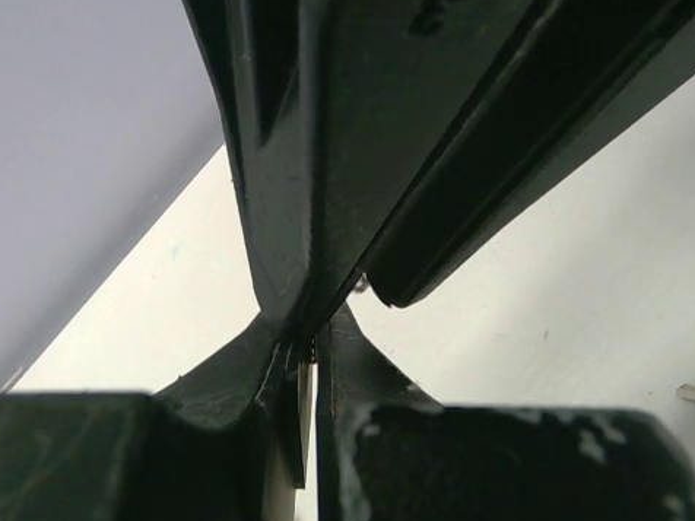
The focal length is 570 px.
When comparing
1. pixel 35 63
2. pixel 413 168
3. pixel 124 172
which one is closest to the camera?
pixel 413 168

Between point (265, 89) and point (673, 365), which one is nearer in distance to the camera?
point (265, 89)

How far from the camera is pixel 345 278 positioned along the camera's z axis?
0.09 m

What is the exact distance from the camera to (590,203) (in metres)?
0.26

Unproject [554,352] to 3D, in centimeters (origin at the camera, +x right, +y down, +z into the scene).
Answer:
(8.6, 3.8, 24.1)

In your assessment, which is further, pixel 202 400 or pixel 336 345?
pixel 336 345

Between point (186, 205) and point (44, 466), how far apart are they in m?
0.54

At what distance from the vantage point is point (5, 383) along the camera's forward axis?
2.165ft

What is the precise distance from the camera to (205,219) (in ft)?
1.67

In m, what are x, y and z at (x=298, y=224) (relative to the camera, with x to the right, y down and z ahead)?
(-0.007, -0.005, 0.077)

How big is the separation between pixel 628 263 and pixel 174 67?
18.59 inches

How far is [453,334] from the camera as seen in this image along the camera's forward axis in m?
0.28

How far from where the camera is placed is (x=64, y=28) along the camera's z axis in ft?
1.64

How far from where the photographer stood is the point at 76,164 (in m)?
0.57

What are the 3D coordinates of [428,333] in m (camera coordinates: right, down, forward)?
(0.040, 0.036, 0.288)

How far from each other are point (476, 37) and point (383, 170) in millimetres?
19

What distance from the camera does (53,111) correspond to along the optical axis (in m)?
0.53

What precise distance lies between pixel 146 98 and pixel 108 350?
0.820ft

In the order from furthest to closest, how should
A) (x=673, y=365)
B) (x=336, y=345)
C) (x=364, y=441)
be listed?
1. (x=673, y=365)
2. (x=336, y=345)
3. (x=364, y=441)

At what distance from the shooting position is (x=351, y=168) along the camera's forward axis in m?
0.06

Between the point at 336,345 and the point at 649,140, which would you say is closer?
the point at 336,345

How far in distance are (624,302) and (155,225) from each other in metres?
0.46

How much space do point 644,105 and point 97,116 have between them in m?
0.56
